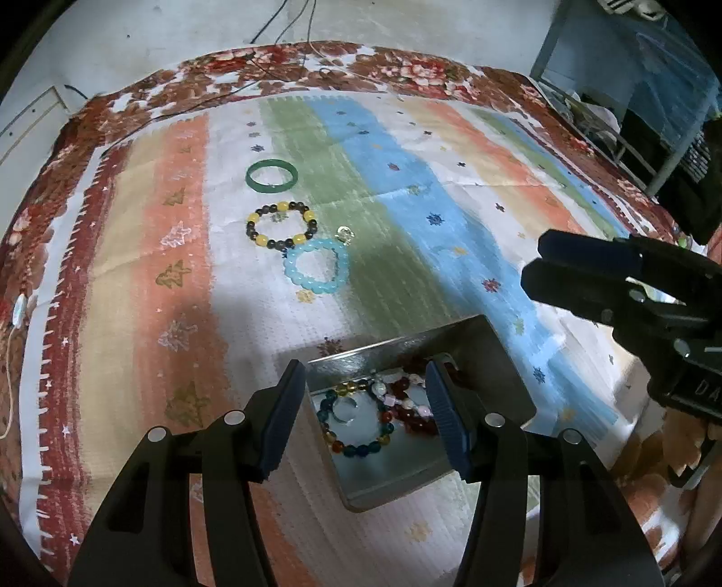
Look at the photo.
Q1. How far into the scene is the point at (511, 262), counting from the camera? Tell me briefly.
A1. The point at (511, 262) has a depth from the camera of 31.8 cm.

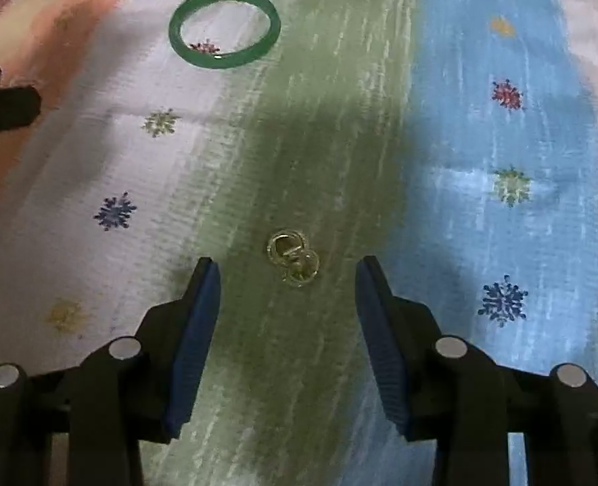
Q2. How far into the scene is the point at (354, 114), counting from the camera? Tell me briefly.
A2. The point at (354, 114) has a depth from the camera of 21.0 cm.

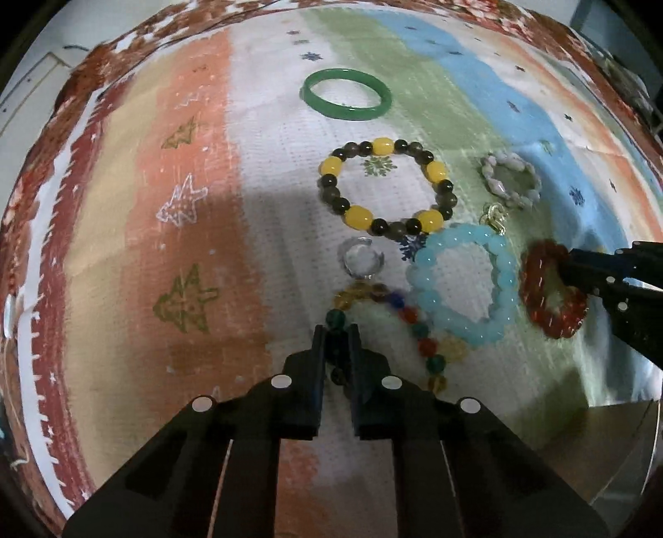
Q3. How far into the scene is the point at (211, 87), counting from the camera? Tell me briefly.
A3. The point at (211, 87) has a depth from the camera of 18.1 cm.

